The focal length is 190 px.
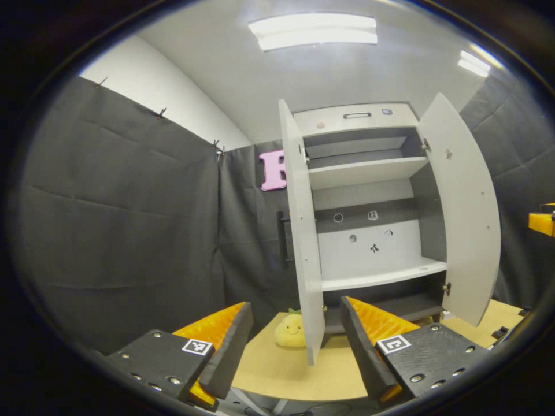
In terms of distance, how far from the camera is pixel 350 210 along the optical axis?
706 millimetres

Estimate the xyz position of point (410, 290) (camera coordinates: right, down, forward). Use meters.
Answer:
(0.604, 0.436, 0.612)

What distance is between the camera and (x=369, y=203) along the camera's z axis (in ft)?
2.241

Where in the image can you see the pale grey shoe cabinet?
[369, 173]

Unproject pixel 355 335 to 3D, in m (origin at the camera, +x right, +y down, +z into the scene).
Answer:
(0.042, 0.083, 0.074)

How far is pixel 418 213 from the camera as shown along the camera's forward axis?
593 mm

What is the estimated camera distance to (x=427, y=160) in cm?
48.1

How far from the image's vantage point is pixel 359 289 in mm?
656

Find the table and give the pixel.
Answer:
(282, 375)

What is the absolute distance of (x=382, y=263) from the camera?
1.970ft

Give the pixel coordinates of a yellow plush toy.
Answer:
(291, 332)

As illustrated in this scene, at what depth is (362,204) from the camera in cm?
69.2

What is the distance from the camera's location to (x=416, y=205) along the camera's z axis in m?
0.603
